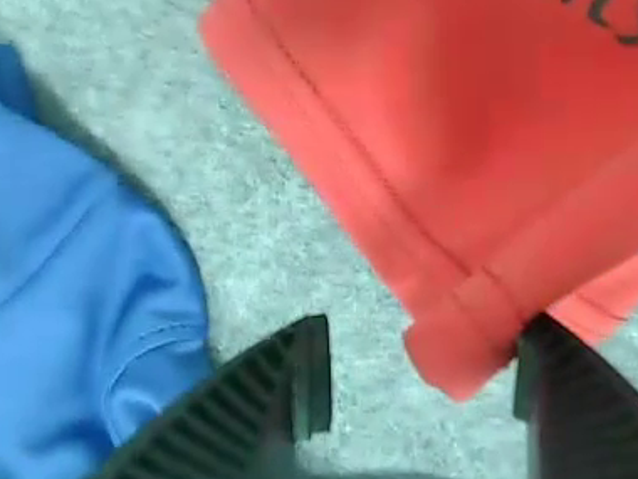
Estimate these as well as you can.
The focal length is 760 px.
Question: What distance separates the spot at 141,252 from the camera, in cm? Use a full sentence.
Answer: Measured from the camera, the spot at 141,252 is 22.9 cm away.

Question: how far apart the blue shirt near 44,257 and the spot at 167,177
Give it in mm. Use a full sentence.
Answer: distance from the blue shirt near 44,257 to the spot at 167,177 is roughly 40 mm

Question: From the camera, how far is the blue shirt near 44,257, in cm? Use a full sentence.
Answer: The distance from the camera to the blue shirt near 44,257 is 21.9 cm.

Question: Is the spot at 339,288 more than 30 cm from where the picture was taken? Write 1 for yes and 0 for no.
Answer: 0

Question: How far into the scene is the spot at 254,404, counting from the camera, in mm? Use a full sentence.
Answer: The spot at 254,404 lies at roughly 108 mm from the camera.

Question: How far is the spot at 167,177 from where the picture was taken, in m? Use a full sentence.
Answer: The z-distance from the camera to the spot at 167,177 is 0.227 m.

